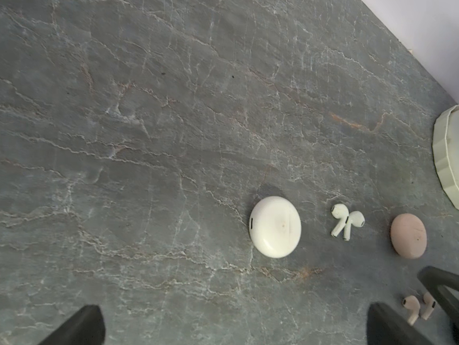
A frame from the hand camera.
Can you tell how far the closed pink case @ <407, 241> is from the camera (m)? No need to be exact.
0.31 m.
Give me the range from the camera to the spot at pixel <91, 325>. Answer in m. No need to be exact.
0.09 m.
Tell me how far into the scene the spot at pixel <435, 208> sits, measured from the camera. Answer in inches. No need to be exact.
15 in.
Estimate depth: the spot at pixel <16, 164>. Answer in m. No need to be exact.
0.17 m.
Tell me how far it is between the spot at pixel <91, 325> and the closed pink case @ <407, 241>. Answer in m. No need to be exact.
0.34 m.
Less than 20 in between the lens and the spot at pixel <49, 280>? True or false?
True.
